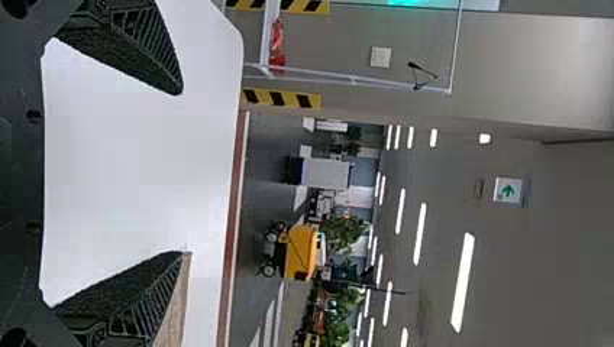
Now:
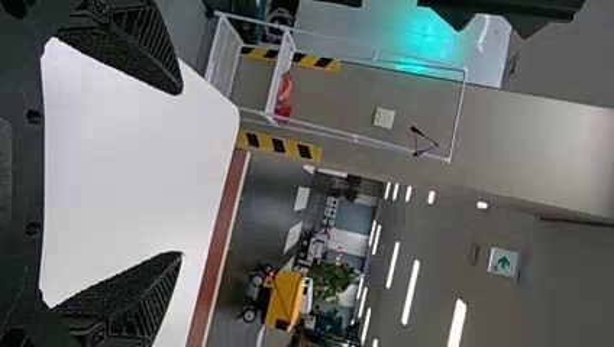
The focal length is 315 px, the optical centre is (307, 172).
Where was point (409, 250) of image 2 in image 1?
[415, 195]
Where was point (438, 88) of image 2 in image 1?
[432, 19]
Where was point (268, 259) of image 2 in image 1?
[280, 217]
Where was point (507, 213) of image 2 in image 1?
[509, 143]
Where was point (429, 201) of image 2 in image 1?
[431, 144]
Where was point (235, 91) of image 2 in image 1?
hidden
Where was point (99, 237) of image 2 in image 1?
[141, 139]
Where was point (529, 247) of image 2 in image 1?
[532, 173]
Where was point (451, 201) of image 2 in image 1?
[453, 139]
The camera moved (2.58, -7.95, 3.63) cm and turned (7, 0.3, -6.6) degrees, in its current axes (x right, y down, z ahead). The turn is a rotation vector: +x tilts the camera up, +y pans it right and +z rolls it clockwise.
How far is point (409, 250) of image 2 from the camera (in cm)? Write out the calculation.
In image 1: (415, 195)
Lens distortion: small
Without the rotation = (415, 195) rotated by (-7, -0.3, 6.6) degrees = (410, 247)
Disparity in y = 247 - 250 = -3 px, too small to triangulate
Depth by eye ~ 718.6 cm
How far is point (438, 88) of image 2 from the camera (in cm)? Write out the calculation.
In image 1: (432, 19)
Lens distortion: small
Without the rotation = (432, 19) rotated by (-7, -0.3, 6.6) degrees = (438, 79)
Disparity in y = 79 - 88 = -9 px, too small to triangulate
Depth by eye ~ 206.8 cm
